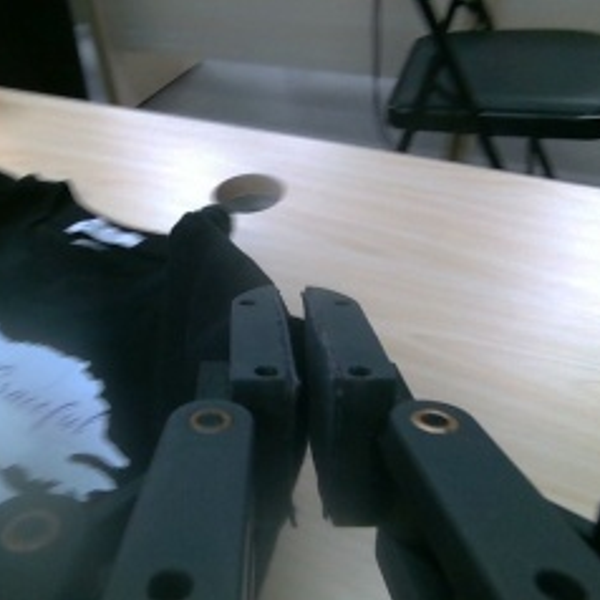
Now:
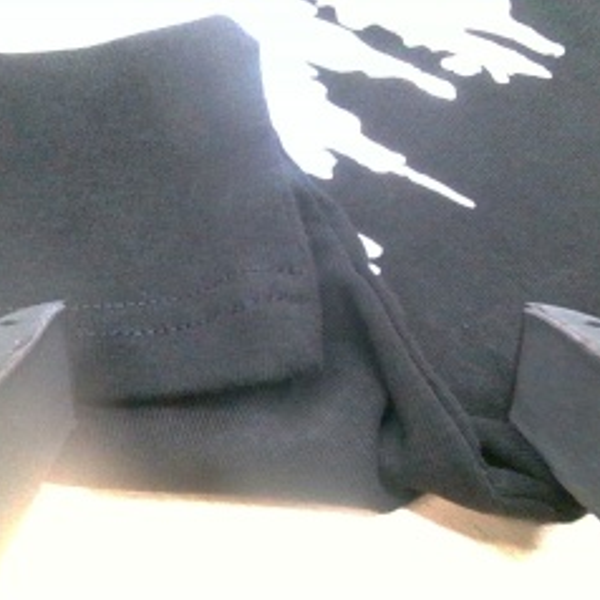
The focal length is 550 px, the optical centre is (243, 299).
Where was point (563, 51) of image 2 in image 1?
[125, 466]
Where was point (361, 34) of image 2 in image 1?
[1, 478]
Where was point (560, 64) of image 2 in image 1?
[125, 474]
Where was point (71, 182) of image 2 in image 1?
out of view
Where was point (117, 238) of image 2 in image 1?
out of view
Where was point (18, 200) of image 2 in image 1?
out of view
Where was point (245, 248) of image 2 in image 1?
out of view
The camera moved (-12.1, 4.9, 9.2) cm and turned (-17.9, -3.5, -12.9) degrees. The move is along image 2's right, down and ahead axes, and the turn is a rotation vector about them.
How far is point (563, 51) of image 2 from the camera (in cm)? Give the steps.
Match in image 1: (125, 466)
Lens distortion: small
Corrected for the turn = (125, 466) rotated by (17.9, 3.5, 12.9) degrees = (150, 265)
Shift in x = 150 - 563 = -413 px
Pixels from centre = 150 - 243 = -93 px
Depth = (focal length · move right - pixels from centre · move ahead) / shift = (550 · (-12.1) - (-93) · 9.2) / (-413) = (-6655 - (-855.6)) / (-413) = -5799.4 / (-413) = 14.0 cm
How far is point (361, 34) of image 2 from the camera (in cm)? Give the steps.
Match in image 1: (1, 478)
Lens distortion: small
Corrected for the turn = (1, 478) rotated by (17.9, 3.5, 12.9) degrees = (35, 249)
Shift in x = 35 - 361 = -326 px
Pixels from centre = 35 - 243 = -208 px
Depth = (focal length · move right - pixels from centre · move ahead) / shift = (550 · (-12.1) - (-208) · 9.2) / (-326) = (-6655 - (-1913.6)) / (-326) = -4741.4 / (-326) = 14.5 cm
